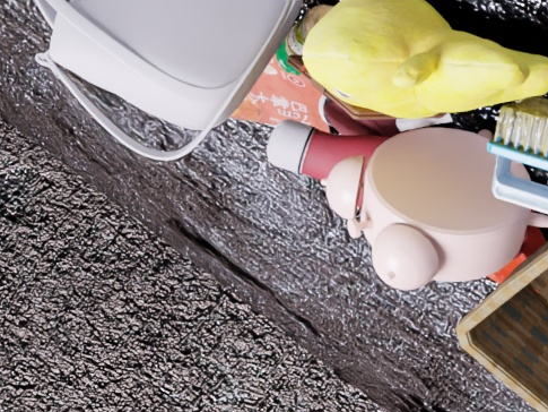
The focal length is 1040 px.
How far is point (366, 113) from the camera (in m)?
0.83
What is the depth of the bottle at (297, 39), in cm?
91.6
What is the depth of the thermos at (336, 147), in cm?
90.8
